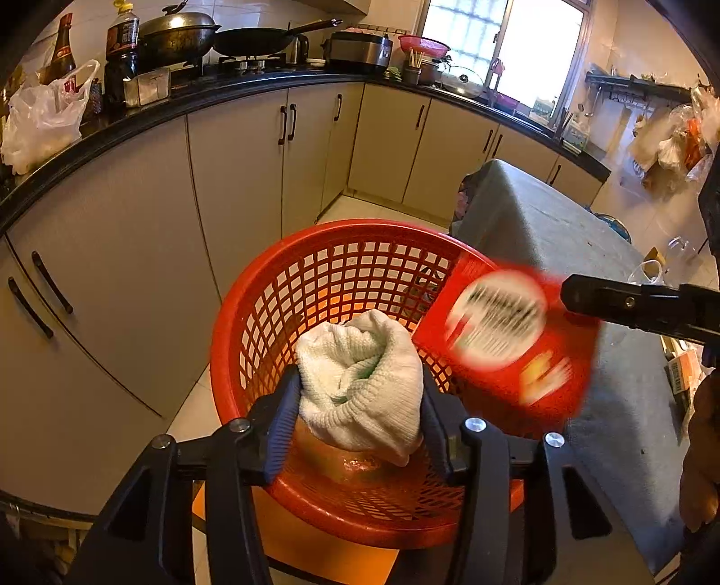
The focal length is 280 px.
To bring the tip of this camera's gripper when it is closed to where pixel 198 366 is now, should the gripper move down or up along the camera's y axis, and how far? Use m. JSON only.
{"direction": "down", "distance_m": 0.173}

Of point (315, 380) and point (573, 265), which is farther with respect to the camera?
point (573, 265)

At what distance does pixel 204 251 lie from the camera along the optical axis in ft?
2.006

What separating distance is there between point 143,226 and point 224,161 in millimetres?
257

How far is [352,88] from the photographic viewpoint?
1.012m

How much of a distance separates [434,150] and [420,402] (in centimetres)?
150.5

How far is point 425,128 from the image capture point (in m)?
1.210

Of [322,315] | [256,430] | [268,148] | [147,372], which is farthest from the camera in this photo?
[268,148]

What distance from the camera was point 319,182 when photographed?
119.5cm

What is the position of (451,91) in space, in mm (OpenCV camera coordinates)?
(634, -1410, 1390)

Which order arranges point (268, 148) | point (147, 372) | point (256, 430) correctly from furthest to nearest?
point (268, 148) > point (147, 372) > point (256, 430)

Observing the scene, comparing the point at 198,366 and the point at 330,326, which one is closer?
the point at 330,326

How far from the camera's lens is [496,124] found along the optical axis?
1061mm

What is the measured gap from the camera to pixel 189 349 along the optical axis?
2.187ft

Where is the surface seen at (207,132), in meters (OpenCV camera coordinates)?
(-0.315, -0.352, 0.436)

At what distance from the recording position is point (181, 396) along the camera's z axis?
2.209 feet

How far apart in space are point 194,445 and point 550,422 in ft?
0.557

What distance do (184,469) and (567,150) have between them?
1698 mm

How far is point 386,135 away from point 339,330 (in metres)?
1.504

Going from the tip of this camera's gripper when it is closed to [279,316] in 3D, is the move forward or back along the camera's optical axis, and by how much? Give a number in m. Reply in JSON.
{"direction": "forward", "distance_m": 0.054}

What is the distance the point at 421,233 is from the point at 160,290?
561mm

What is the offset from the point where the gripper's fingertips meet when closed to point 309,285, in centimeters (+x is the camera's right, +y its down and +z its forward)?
(-3.6, -4.6, 7.8)

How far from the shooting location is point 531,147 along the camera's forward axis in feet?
3.493

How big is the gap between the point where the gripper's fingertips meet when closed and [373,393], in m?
0.041

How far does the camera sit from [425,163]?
4.444 ft

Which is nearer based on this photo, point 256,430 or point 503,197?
point 256,430

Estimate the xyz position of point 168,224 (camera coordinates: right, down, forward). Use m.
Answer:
(-0.386, -0.154, 0.451)
